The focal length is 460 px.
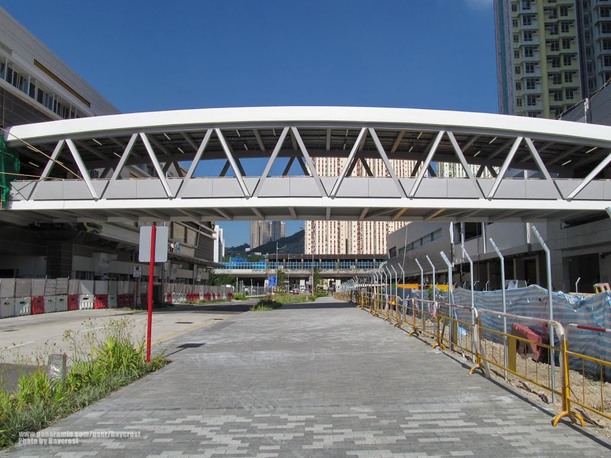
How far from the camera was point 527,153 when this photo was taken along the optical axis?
32438mm

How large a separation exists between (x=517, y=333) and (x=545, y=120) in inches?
793

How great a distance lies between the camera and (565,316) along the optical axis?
9.27 metres

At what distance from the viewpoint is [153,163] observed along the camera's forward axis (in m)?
25.8

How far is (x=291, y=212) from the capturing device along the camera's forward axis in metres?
28.7

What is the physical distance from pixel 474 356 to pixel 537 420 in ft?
11.6

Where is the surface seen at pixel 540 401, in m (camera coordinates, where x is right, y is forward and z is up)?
(3.33, 6.52, -2.45)

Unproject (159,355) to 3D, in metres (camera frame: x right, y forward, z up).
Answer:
(-3.16, 9.94, -2.74)

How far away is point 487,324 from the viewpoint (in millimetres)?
12703

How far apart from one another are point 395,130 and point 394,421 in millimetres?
22748

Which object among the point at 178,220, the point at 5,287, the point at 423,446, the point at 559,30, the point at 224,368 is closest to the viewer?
the point at 423,446

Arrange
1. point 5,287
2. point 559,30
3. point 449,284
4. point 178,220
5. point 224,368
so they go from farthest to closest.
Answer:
point 559,30
point 178,220
point 5,287
point 449,284
point 224,368

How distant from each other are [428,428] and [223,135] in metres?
23.7

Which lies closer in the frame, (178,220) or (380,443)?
(380,443)

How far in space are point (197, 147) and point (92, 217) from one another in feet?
27.0

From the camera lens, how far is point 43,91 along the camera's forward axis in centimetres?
3166

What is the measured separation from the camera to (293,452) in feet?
15.4

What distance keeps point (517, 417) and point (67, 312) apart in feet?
96.5

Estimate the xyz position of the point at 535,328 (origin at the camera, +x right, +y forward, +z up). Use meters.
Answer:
(5.09, 10.20, -2.20)

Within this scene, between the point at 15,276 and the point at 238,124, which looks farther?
the point at 15,276

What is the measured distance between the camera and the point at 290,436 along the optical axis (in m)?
5.16

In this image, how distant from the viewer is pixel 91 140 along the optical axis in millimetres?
29078

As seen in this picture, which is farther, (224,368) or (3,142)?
(3,142)
